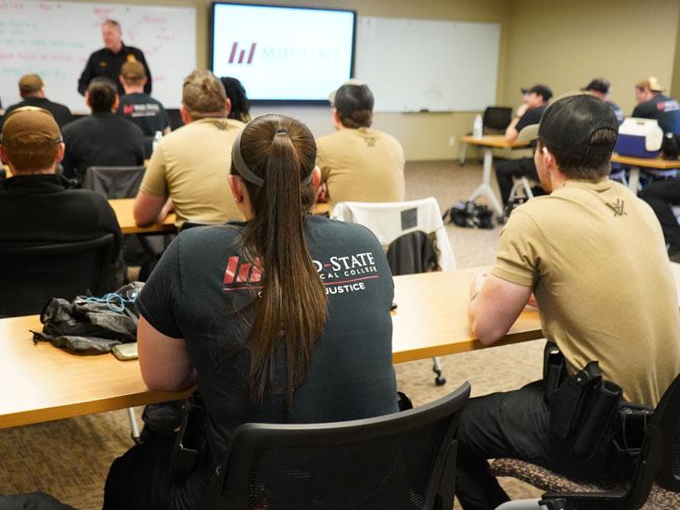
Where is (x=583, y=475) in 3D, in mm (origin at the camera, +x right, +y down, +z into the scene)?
(550, 498, 1824)

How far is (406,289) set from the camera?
2424 mm

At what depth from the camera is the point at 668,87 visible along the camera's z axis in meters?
9.52

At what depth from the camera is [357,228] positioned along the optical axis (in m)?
1.55

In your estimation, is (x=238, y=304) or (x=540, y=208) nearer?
(x=238, y=304)

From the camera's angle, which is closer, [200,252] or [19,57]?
[200,252]

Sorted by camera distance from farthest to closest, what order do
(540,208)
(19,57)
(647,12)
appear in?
(647,12) > (19,57) > (540,208)

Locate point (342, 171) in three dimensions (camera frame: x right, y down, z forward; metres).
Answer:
(0.01, -0.39, 3.67)

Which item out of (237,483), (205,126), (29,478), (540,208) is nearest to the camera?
(237,483)

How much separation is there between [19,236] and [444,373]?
200 centimetres

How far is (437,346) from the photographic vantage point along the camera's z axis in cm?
195

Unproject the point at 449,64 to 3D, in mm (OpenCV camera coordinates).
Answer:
(1510, -2640, 11074)

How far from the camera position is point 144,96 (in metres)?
5.33

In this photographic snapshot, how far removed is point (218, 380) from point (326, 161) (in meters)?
2.39

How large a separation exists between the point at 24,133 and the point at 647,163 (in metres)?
4.91

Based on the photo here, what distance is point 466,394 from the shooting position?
1280 mm

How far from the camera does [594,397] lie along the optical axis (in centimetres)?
178

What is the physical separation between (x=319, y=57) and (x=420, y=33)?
162 cm

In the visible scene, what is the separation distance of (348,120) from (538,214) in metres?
2.04

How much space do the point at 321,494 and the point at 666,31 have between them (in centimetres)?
953

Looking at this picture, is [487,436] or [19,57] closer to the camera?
[487,436]

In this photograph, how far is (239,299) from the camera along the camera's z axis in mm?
1367

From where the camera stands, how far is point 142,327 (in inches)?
58.0
